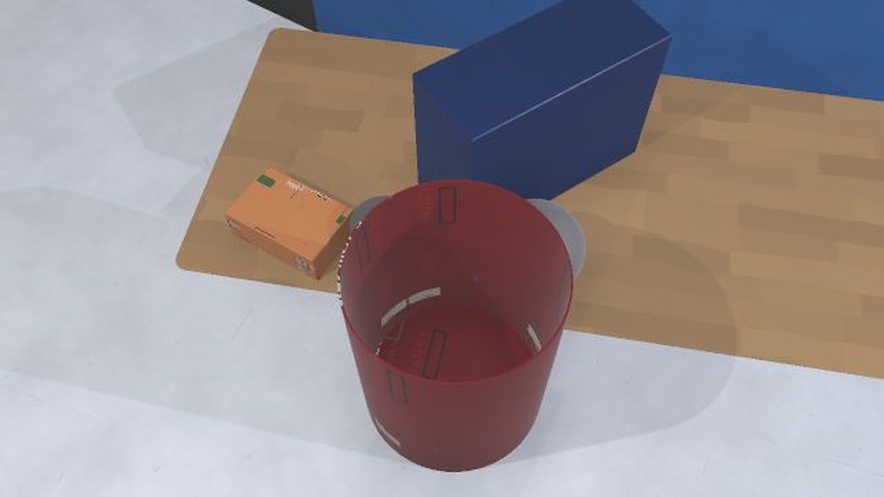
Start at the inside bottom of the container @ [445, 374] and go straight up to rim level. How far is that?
0.15 meters
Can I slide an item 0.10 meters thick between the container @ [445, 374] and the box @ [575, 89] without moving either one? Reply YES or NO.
NO
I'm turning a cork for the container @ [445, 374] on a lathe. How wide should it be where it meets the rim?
0.12 meters
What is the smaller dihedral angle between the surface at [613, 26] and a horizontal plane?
0 deg
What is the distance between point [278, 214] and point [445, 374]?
0.17 meters
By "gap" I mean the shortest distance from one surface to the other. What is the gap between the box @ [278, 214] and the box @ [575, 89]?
0.06 meters
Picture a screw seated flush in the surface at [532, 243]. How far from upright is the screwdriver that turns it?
90 deg
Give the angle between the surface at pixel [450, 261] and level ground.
90 deg
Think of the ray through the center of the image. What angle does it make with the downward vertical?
32 deg
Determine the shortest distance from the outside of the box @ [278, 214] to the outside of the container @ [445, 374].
0.07 meters
